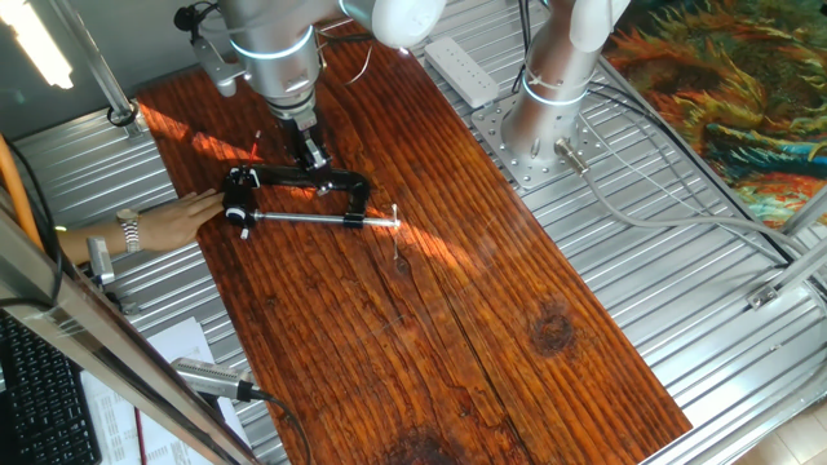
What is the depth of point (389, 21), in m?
0.64
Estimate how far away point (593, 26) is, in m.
0.94
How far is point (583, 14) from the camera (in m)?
0.91
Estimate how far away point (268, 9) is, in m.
0.65
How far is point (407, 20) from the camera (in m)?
0.65
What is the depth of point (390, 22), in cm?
63.9
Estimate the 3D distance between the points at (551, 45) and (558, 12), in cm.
7.0
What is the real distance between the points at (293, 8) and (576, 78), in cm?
57.5
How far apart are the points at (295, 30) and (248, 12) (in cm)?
6.2
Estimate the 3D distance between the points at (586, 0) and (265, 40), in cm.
49.5
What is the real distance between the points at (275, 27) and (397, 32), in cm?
14.0
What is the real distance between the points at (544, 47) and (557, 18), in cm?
6.6
